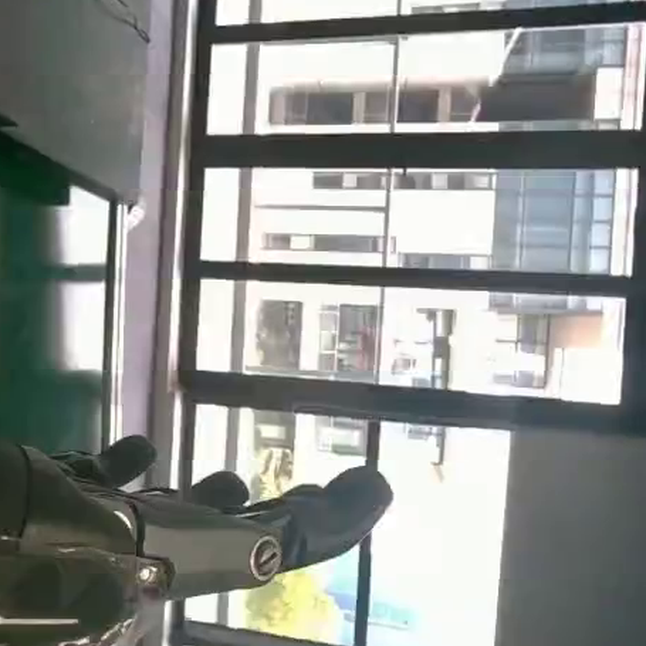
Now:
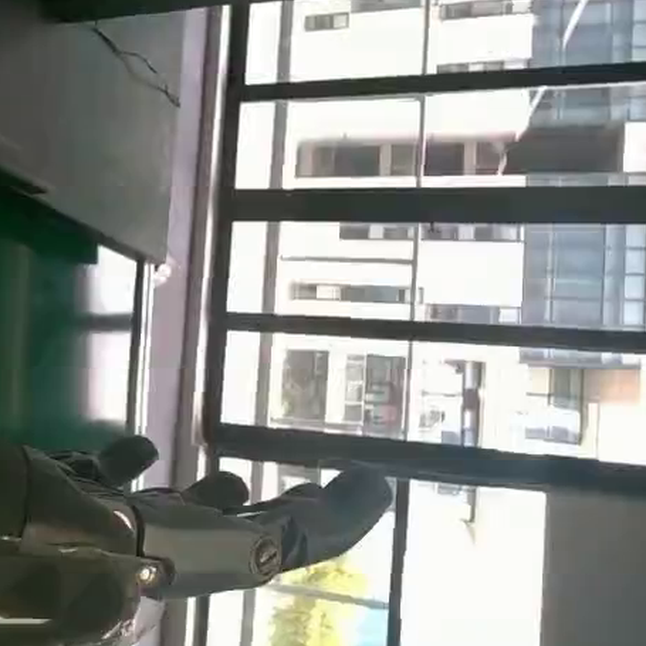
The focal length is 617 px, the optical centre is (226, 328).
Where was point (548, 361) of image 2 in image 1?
[516, 308]
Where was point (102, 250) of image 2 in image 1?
[75, 190]
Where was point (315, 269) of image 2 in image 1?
[289, 217]
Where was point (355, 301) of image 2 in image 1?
[328, 251]
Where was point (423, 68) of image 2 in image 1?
[398, 9]
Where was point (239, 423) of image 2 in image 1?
[214, 371]
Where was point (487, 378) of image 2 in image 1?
[457, 326]
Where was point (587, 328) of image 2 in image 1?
[553, 273]
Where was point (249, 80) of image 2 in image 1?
[220, 20]
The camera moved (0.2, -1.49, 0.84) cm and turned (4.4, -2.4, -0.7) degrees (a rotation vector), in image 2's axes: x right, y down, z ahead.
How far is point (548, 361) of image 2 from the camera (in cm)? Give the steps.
Match in image 1: (516, 308)
Lens distortion: small
Without the rotation = (516, 308) rotated by (-4.4, 2.4, 0.7) degrees = (548, 359)
Shift in y = 359 − 361 = -2 px, too small to triangulate
Estimated depth ≈ 219.2 cm
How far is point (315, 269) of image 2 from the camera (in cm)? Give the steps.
Match in image 1: (289, 217)
Lens distortion: small
Without the rotation = (289, 217) rotated by (-4.4, 2.4, 0.7) degrees = (315, 266)
Shift in y = 266 − 269 = -3 px, too small to triangulate
Estimated depth ≈ 249.2 cm
